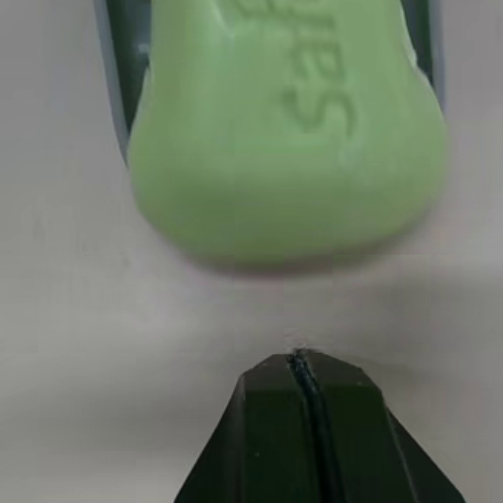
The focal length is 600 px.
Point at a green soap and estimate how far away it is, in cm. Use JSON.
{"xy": [287, 140], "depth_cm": 8.0}
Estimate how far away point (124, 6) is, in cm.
9.8
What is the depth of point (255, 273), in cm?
10.8
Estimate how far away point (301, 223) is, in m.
0.086
